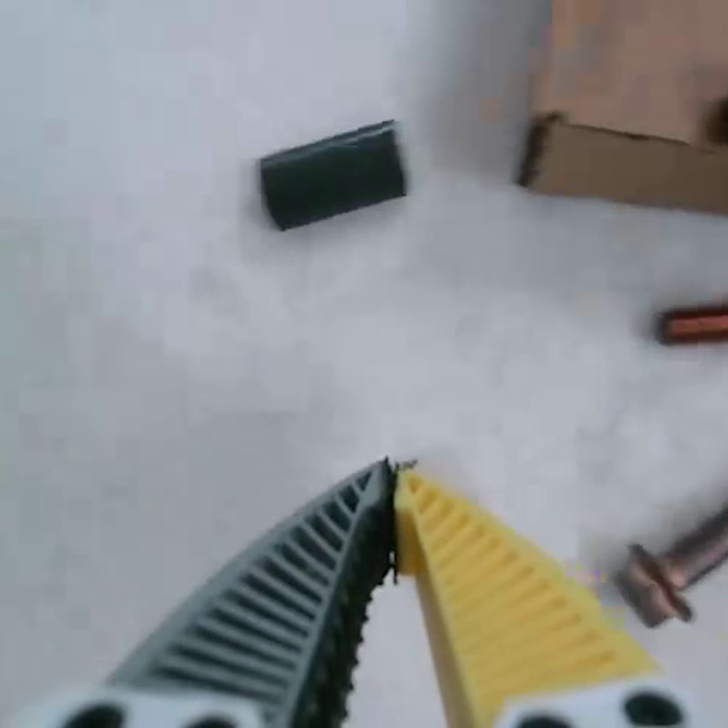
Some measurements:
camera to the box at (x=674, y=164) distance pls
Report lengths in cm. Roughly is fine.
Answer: 14 centimetres
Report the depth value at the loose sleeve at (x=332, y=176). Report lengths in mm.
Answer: 155 millimetres
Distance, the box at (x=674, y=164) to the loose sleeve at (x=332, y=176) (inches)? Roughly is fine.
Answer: 3 inches
